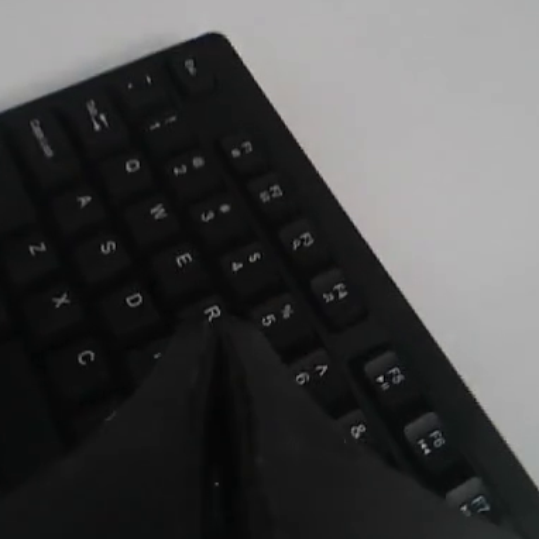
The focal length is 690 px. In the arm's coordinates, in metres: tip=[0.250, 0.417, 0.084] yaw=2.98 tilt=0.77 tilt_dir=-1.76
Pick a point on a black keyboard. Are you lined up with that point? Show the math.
Black keyboard: at (41, 240)
Where the gripper would land if it went straight down: (196, 452)
Error right in the picture ≈ -0.049 m
Error up in the picture ≈ 0.059 m
Picture right, in the arm's axes = (cos(yaw), sin(yaw)) = (cos(2.98), sin(2.98)) = (-0.987, 0.161)
Picture up, in the arm's axes = (-sin(yaw), cos(yaw)) = (-0.161, -0.987)
Move = error right * picture right + error up * picture up = -0.049 * (-0.987, 0.161) + 0.059 * (-0.161, -0.987) = (0.039, -0.066) m
Goal = tip + move = (0.250, 0.417) + (0.039, -0.066) = (0.289, 0.351) m
Distance to move = sqrt(0.039^2 + (-0.066)^2) = 0.077 m
Lined up (within 0.02 m)? 0.077 >= 0.02, so no
